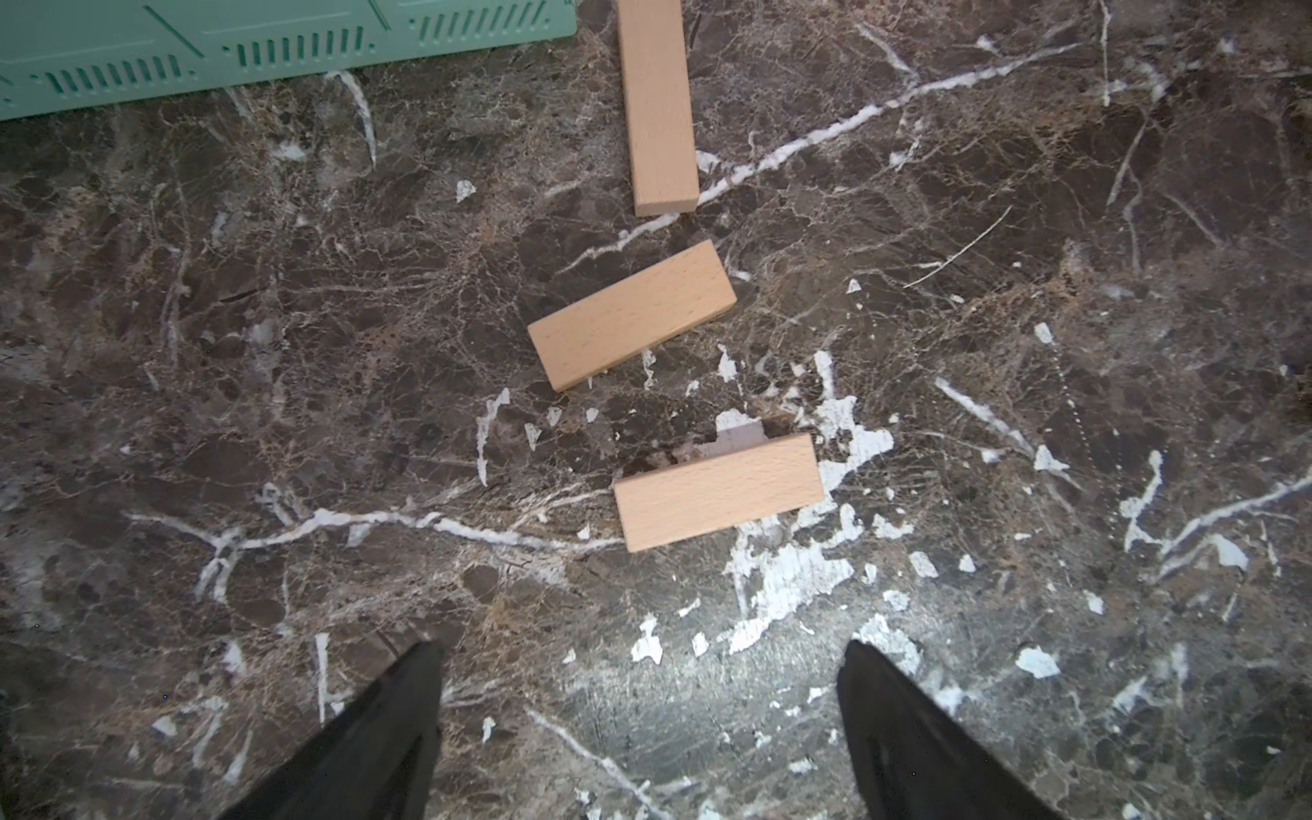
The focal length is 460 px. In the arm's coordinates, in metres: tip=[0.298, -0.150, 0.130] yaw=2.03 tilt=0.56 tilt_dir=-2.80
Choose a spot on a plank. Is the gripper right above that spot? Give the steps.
Plank: at (676, 294)
Going straight down, the gripper lands at: (625, 549)
Gap right in the picture ≈ 0.021 m
Gap up in the picture ≈ 0.107 m
Picture right, in the arm's axes = (cos(yaw), sin(yaw)) = (cos(2.03), sin(2.03)) = (-0.443, 0.896)
Picture up, in the arm's axes = (-sin(yaw), cos(yaw)) = (-0.896, -0.443)
Move = gap right × picture right + gap up × picture up = 0.021 × (-0.443, 0.896) + 0.107 × (-0.896, -0.443) = (-0.105, -0.029) m
New position = tip + move = (0.298, -0.150) + (-0.105, -0.029) = (0.193, -0.179) m
Distance to move = √((-0.105)² + (-0.029)²) = 0.109 m
Lined up (within 0.02 m)? 0.109 ≥ 0.02, so no
